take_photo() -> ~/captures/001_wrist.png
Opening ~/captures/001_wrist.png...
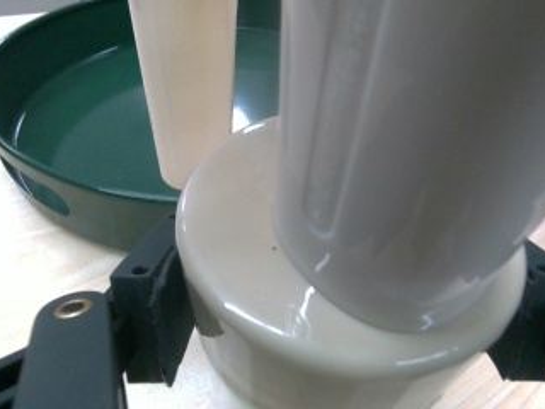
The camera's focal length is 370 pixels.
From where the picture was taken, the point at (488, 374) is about 162 millimeters away.
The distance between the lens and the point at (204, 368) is 162 millimeters.
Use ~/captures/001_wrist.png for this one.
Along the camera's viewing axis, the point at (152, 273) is 70 millimeters out.
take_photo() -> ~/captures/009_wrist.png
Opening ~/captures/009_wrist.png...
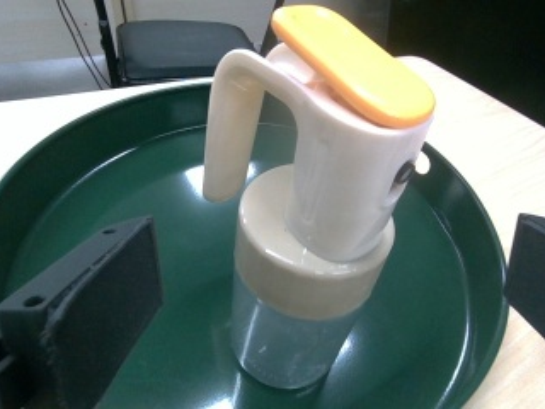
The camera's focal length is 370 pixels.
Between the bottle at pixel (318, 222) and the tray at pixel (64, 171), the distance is 231 millimeters.
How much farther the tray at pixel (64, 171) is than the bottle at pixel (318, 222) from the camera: 159 millimeters.
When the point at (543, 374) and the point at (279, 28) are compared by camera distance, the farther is the point at (543, 374).
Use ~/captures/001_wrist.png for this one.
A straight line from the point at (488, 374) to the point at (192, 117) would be 169 millimeters long.
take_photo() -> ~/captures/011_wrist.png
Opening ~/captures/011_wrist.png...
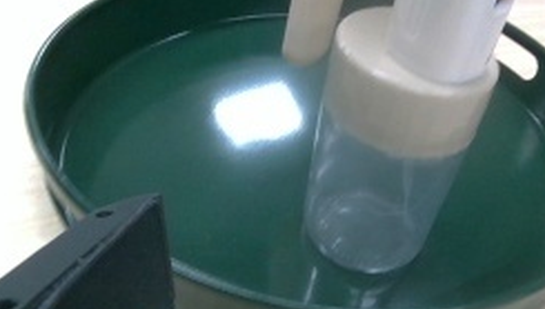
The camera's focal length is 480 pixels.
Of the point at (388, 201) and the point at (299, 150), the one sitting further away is the point at (299, 150).
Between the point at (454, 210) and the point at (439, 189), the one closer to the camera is the point at (439, 189).
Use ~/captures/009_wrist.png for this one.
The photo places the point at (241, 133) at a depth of 163 millimeters.
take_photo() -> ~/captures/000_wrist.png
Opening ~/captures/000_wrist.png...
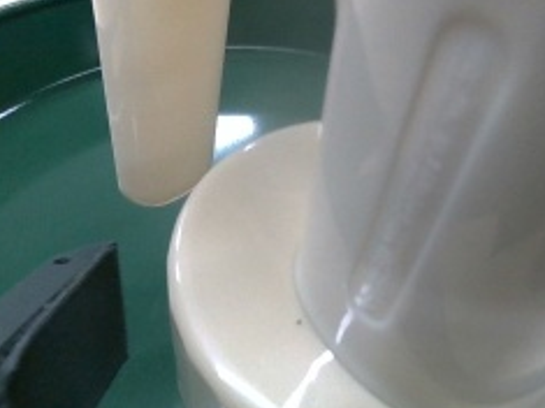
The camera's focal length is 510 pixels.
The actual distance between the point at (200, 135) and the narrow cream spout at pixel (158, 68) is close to 21 millimeters.
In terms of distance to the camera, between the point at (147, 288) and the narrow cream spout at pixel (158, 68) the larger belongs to the point at (147, 288).
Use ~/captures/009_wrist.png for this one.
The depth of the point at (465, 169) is 359 millimeters.
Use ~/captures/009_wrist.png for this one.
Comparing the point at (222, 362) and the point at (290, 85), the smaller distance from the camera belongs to the point at (290, 85).
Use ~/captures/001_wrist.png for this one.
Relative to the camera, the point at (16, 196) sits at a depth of 229 millimeters.
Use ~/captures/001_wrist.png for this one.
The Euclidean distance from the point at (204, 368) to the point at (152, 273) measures 110 millimeters.
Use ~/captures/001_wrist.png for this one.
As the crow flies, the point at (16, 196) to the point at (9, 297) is 73 millimeters.
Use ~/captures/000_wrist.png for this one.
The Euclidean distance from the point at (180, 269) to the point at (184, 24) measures 46 millimeters.
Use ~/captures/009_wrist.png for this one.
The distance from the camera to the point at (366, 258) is 127 millimeters.
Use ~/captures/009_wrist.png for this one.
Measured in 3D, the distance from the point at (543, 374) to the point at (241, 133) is 228 millimeters.
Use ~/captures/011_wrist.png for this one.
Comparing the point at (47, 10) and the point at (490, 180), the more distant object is the point at (47, 10).
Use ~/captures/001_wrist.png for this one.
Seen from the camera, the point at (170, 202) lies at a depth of 162 millimeters.
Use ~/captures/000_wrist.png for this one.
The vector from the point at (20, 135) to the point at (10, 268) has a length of 77 millimeters.
